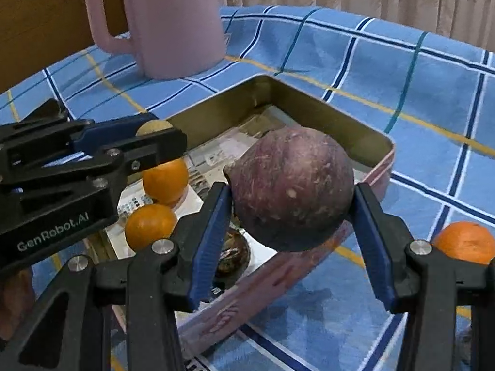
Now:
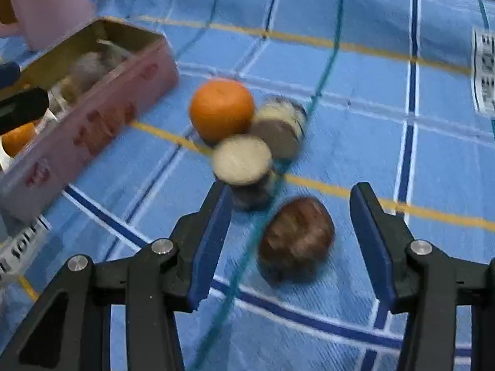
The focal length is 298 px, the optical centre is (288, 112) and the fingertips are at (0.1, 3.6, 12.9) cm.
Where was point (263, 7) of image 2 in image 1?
[465, 108]
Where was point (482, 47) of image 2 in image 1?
out of view
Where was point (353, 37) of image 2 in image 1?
out of view
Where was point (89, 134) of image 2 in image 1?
[294, 270]
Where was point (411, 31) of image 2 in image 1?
out of view
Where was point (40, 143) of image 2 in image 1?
[235, 291]
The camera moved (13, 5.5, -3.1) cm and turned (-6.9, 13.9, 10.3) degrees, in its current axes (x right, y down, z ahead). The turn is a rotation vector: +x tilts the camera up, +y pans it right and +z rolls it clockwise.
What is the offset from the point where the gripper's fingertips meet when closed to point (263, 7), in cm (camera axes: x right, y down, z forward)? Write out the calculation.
In image 1: (465, 108)
Lens distortion: too large to triangulate
Depth ≈ 31.7 cm
Right of the camera ≈ -2.8 cm
Down from the camera ≈ -11.7 cm
Offset = (right, down, depth) - fingertips = (-2.8, -11.7, 31.7) - (0.1, 3.6, 12.9) = (-2.9, -15.3, 18.8) cm
If I closed now, would that point be between the fingertips? no
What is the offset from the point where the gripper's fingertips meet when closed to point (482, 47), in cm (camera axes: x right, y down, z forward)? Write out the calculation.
In image 1: out of view, so can't triangulate
Depth ≈ 23.7 cm
Right of the camera ≈ 18.5 cm
Down from the camera ≈ -6.3 cm
Offset = (right, down, depth) - fingertips = (18.5, -6.3, 23.7) - (0.1, 3.6, 12.9) = (18.4, -9.9, 10.8) cm
If I closed now, would that point be between the fingertips? no
